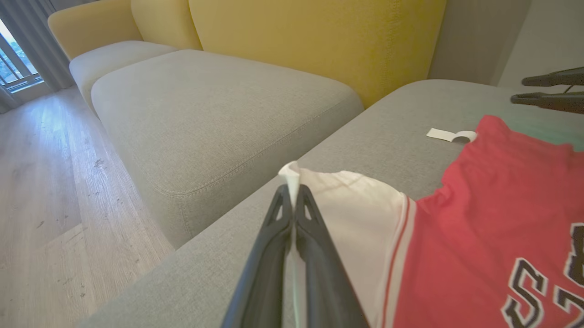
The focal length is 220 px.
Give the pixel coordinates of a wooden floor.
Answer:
(41, 191)

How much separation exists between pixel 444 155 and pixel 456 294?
188 mm

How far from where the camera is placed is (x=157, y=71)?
0.823 meters

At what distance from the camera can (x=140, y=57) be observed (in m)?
1.161

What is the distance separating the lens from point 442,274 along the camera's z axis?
172 millimetres

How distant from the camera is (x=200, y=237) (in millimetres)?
261

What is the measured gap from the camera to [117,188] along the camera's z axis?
36.40 inches

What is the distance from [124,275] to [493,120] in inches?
36.06

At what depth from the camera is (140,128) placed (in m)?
0.522

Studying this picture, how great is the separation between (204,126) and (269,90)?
192 mm

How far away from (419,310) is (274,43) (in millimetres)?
869

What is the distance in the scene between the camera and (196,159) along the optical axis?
0.408m

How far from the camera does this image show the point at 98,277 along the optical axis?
63.5 centimetres

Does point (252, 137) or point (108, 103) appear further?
point (108, 103)

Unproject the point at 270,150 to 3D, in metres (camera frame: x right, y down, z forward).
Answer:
(-0.044, -0.047, 0.444)

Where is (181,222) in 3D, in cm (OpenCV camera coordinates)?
(-19.4, 8.5, 38.8)

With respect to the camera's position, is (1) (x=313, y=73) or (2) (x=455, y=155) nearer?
(2) (x=455, y=155)

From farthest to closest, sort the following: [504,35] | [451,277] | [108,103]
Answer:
[108,103] → [504,35] → [451,277]
